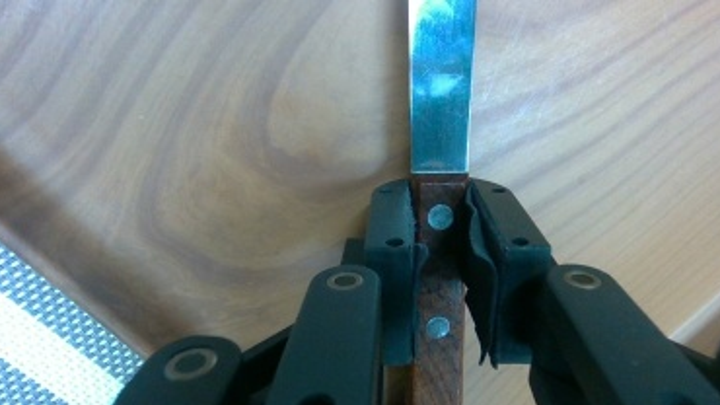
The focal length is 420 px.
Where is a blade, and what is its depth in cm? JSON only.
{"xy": [444, 150], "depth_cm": 9.5}
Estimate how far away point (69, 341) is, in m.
0.095
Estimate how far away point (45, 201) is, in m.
0.085
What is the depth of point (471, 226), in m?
0.090
